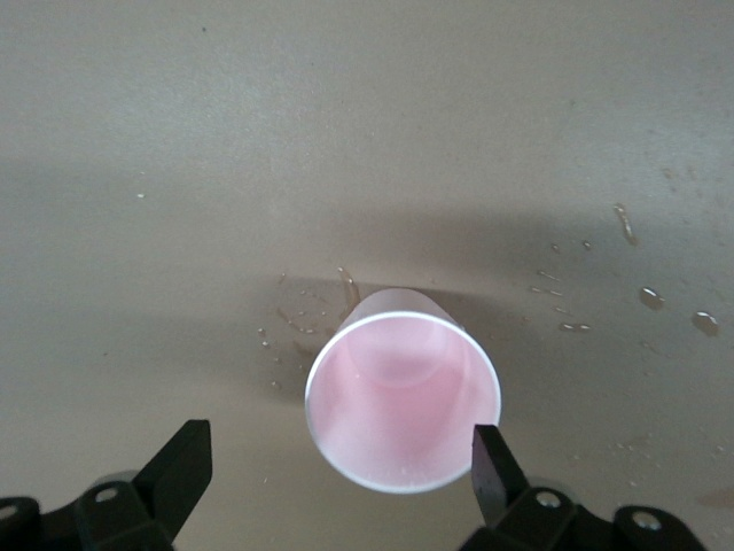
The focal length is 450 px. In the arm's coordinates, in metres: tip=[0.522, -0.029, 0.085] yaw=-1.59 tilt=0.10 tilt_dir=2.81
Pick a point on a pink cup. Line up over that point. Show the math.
Pink cup: at (401, 385)
Spot straight below the gripper: (357, 360)
Offset right in the image ≈ 0.025 m
Offset up in the image ≈ -0.016 m
Image right, in the arm's axes = (cos(yaw), sin(yaw)) = (cos(-1.59), sin(-1.59)) = (-0.019, -1.000)
Image up, in the arm's axes = (-sin(yaw), cos(yaw)) = (1.000, -0.019)
Move = offset right * image right + offset up * image up = 0.025 * (-0.019, -1.000) + (-0.016) * (1.000, -0.019) = (-0.016, -0.025) m
New position = tip + move = (0.522, -0.029) + (-0.016, -0.025) = (0.506, -0.054) m
Length of the move = sqrt((-0.016)^2 + (-0.025)^2) = 0.030 m
Lined up already (within 0.02 m)? 0.030 >= 0.02, so no
